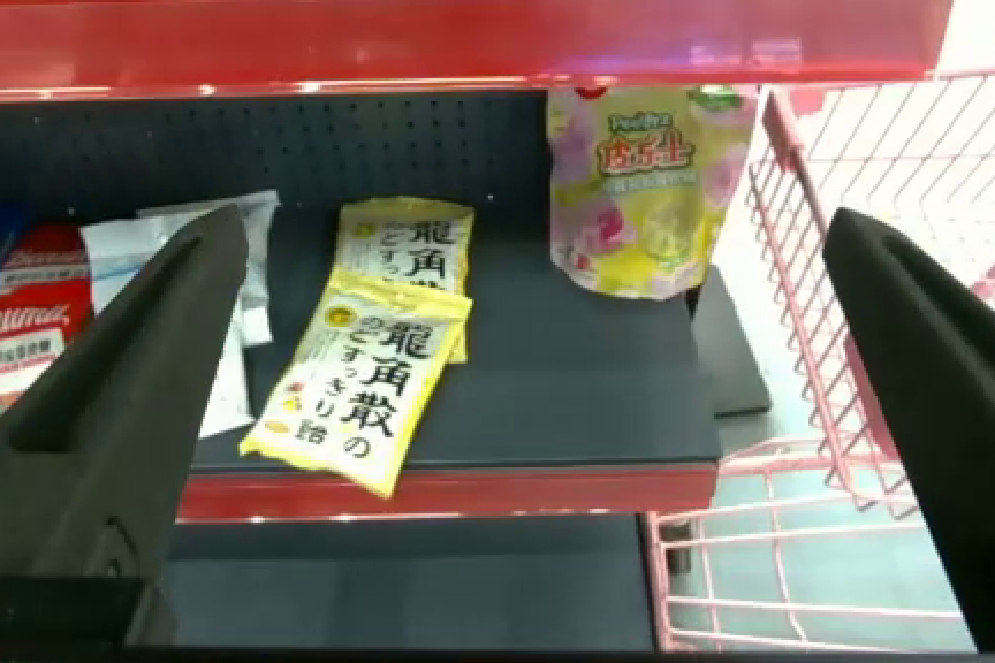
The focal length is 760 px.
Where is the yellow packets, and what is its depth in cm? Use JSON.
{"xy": [374, 362], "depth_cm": 64.1}
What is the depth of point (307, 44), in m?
0.294
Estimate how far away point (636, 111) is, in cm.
63.6
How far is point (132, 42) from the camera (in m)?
0.293
